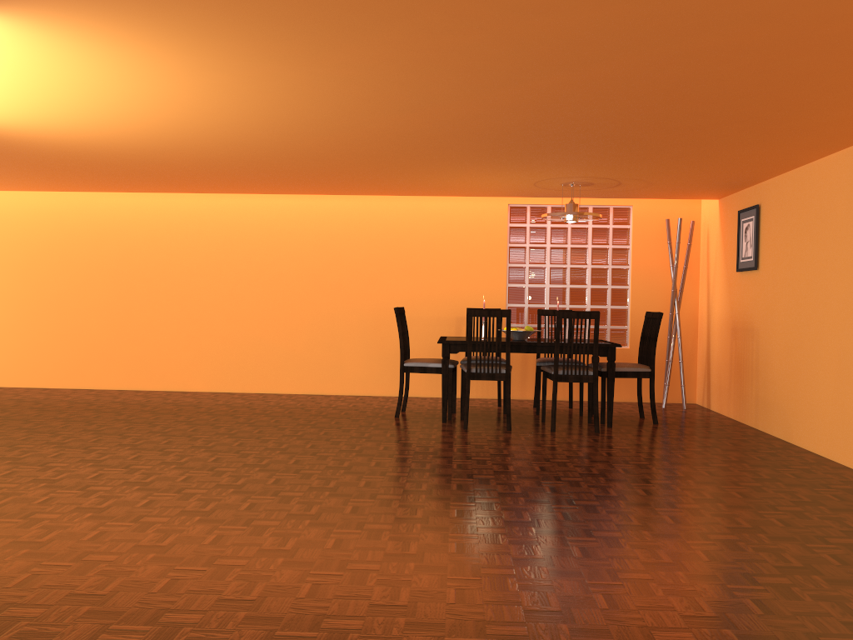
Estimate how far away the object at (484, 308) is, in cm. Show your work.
Opposite edges: (484, 294), (484, 332)
Real size: about 27.2 cm
Size in pixels = 332 - 294 = 38 px
Focal length: about 740 px
Depth = focal length * real size / size in pixels = 740 * 27.2 / 38 = 529.7 cm
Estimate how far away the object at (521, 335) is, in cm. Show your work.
Opposite edges: (501, 333), (535, 333)
Real size: about 25.2 cm
Size in pixels = 535 - 501 = 34 px
Depth = focal length * real size / size in pixels = 740 * 25.2 / 34 = 548.5 cm
